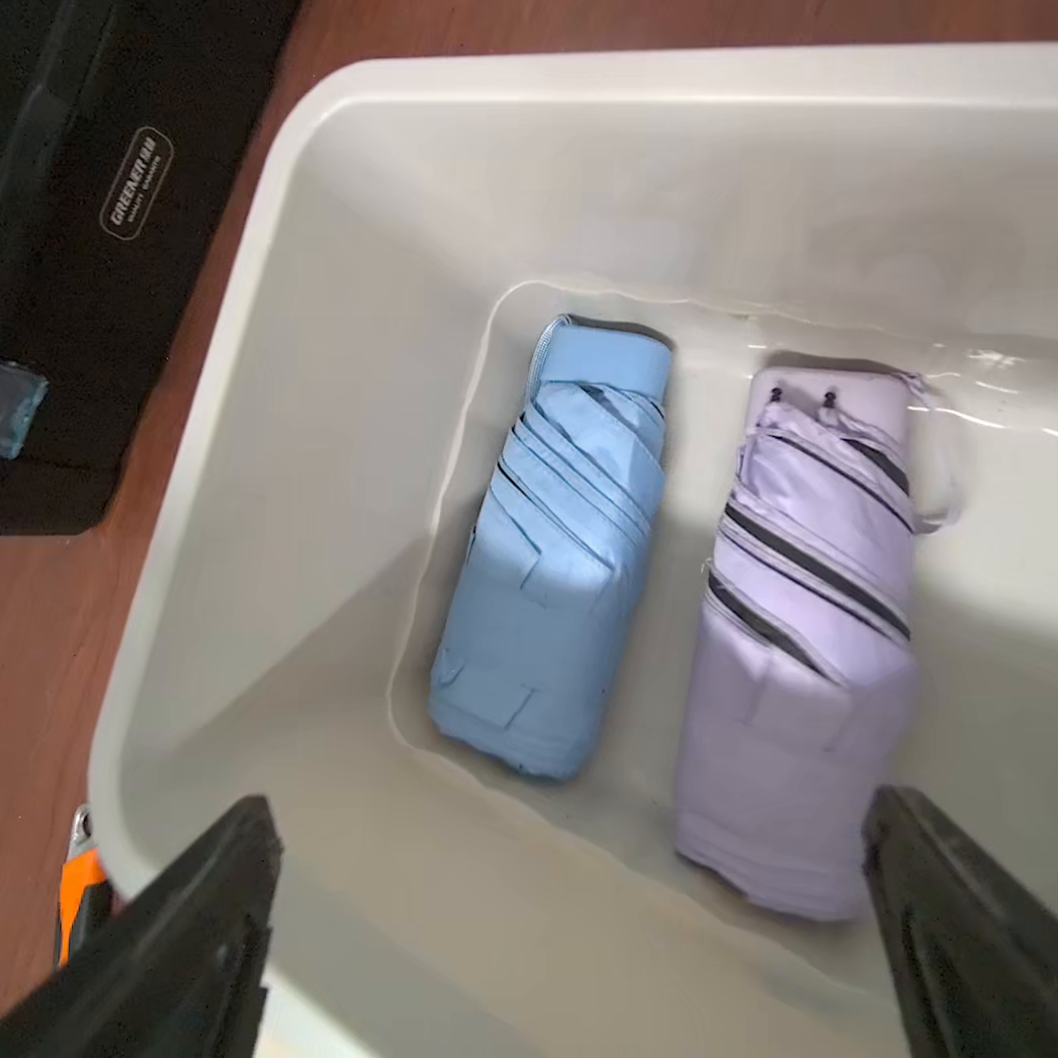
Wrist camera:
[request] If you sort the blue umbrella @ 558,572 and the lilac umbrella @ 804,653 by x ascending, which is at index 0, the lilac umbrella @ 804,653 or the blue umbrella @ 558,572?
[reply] the blue umbrella
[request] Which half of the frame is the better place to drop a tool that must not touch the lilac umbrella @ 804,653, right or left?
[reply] left
